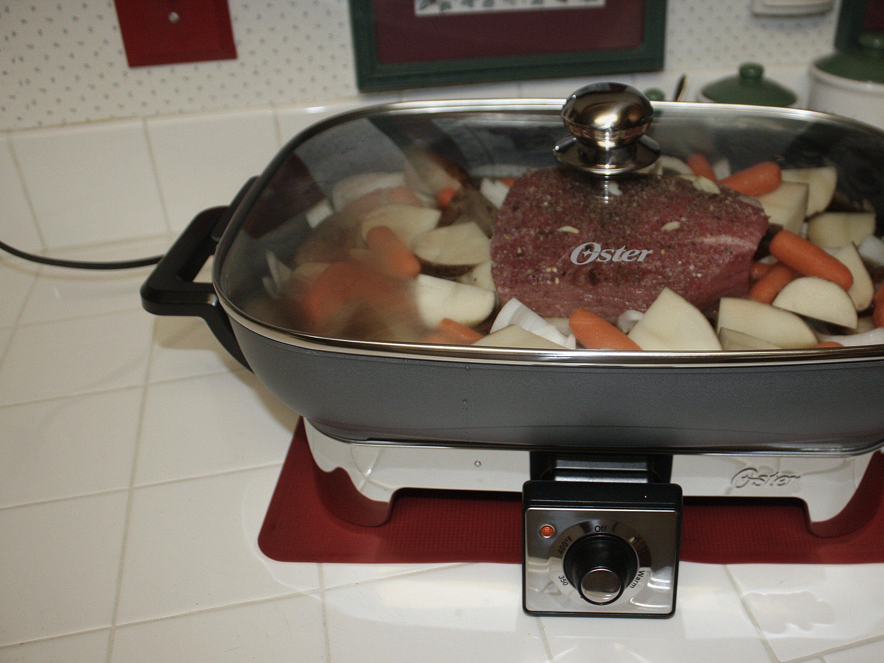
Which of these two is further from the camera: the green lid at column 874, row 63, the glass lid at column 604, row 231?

The green lid.

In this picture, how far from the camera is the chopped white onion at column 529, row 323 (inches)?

20.7 in.

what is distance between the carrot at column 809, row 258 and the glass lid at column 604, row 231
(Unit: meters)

0.115 m.

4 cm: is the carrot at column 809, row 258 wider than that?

No.

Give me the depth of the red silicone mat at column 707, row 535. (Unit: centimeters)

57.6 cm.

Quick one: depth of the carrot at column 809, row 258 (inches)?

21.9 in.

